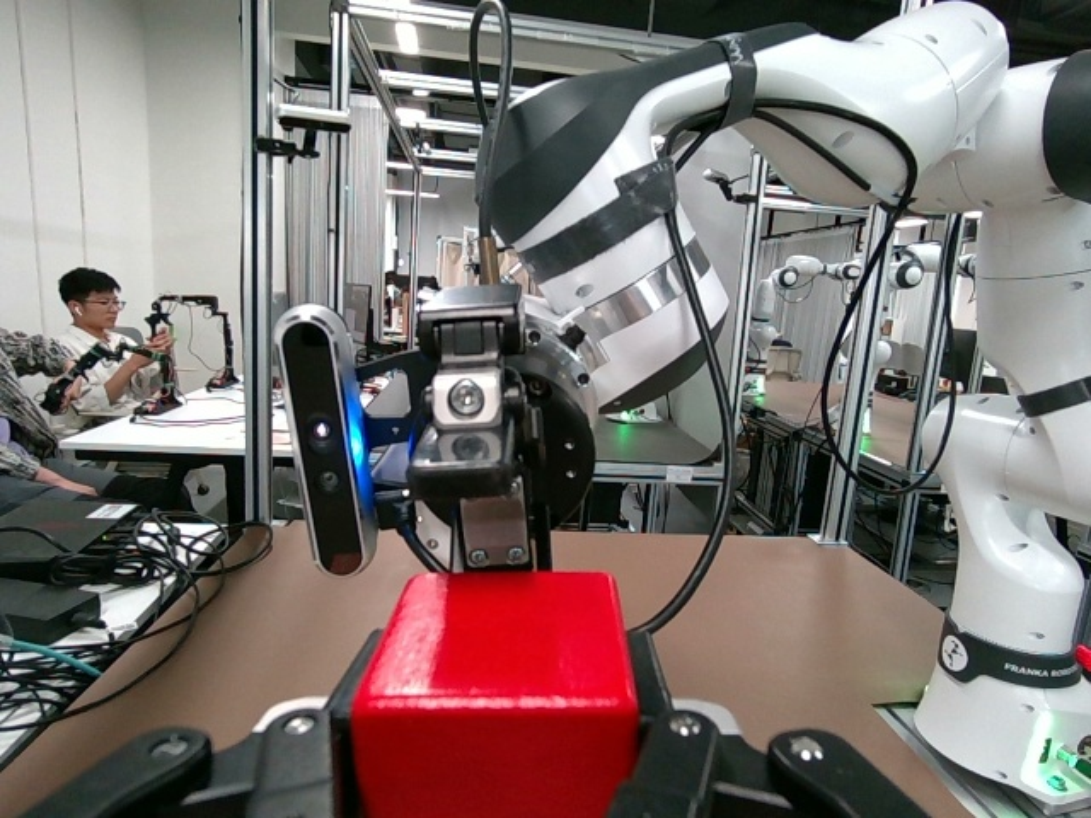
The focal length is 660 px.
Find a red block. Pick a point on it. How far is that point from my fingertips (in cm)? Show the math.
Where the fingertips would meet: at (509, 666), depth ≈ 16.4 cm
Red block: at (495, 708), depth ≈ 11.7 cm
Forward = object depth - fingertip depth = 11.7 - 16.4 = -4.7 cm
Right of the fingertips ≈ 0.0 cm
Down from the fingertips ≈ -1.0 cm
Distance = √(forward² + right² + down²) = √((-4.7)² + 0.0² + (-1.0)²) = 4.8 cm
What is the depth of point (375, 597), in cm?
101.2
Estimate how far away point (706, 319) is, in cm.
36.3
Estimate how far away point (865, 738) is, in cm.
74.6
